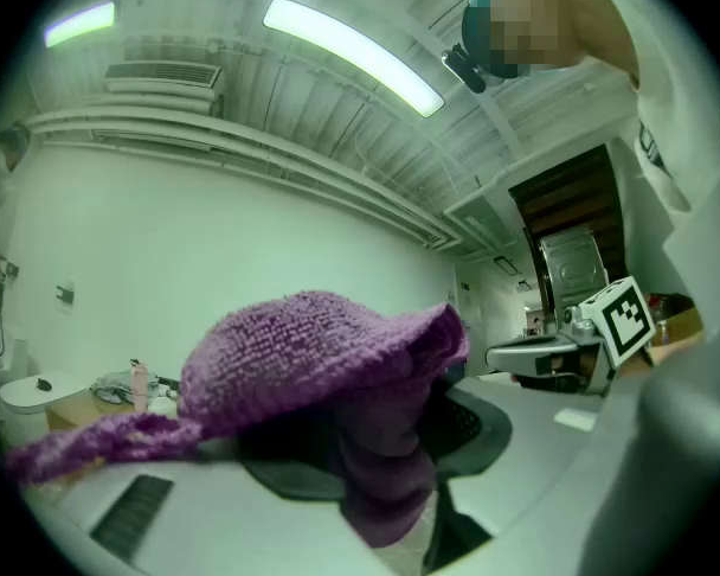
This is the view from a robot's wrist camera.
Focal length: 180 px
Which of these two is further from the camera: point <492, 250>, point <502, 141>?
point <492, 250>
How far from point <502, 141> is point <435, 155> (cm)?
roughly 71 cm
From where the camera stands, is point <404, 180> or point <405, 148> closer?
point <405, 148>
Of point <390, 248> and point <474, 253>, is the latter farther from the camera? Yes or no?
yes
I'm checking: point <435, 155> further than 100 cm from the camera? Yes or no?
yes
